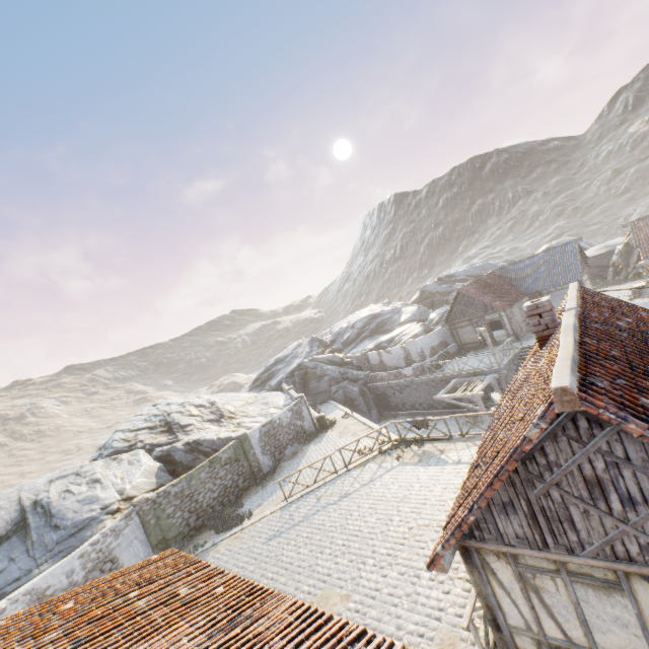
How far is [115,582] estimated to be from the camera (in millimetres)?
8445

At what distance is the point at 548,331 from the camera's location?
7676mm

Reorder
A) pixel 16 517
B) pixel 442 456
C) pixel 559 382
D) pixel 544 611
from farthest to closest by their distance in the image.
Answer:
1. pixel 16 517
2. pixel 442 456
3. pixel 544 611
4. pixel 559 382

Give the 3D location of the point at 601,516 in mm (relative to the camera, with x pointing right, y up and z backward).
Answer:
(3923, -2718, -4590)

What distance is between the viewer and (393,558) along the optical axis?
10430 mm

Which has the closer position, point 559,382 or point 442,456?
point 559,382

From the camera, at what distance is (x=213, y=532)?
54.9ft

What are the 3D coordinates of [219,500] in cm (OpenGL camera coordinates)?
(-607, -1018, -1878)

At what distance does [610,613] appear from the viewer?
5117 mm

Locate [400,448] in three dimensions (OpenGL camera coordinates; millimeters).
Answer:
(4056, -6669, -17422)

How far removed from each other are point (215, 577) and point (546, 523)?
7.34m

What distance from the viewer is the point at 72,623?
682cm

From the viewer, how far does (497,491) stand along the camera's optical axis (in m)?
5.46

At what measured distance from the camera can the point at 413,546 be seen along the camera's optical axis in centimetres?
1059

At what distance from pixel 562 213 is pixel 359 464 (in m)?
87.2

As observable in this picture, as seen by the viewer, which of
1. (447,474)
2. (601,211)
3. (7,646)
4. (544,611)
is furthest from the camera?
(601,211)

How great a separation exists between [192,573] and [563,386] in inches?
371

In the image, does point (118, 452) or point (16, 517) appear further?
point (118, 452)

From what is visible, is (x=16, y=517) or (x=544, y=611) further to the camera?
(x=16, y=517)

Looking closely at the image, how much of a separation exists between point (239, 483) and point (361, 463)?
792 centimetres

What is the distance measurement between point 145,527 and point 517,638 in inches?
643

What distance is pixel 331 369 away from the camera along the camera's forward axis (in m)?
35.0

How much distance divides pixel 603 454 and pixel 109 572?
18.9 m
